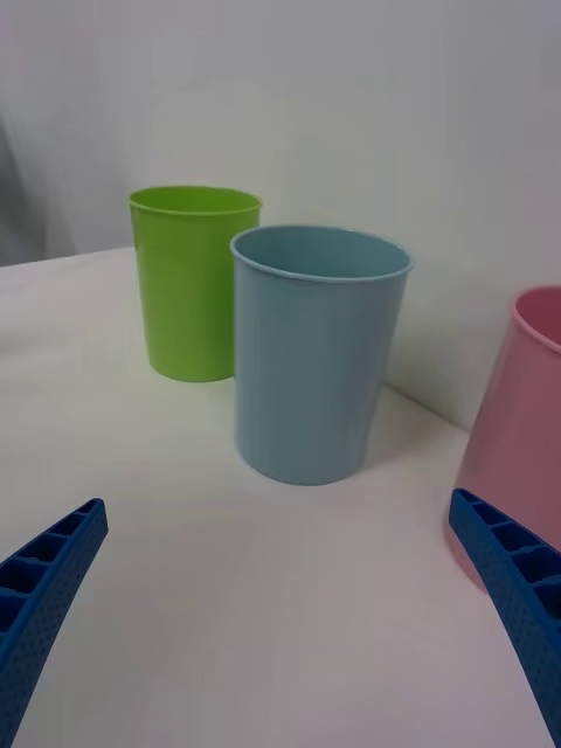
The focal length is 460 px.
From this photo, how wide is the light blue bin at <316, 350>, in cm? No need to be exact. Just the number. 14
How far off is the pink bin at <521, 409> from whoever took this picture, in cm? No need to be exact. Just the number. 31
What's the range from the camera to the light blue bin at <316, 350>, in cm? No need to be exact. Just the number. 39
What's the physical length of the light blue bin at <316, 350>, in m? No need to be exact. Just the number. 0.27
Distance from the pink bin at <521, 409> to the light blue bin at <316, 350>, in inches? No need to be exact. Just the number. 6
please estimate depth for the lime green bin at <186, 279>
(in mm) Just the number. 539
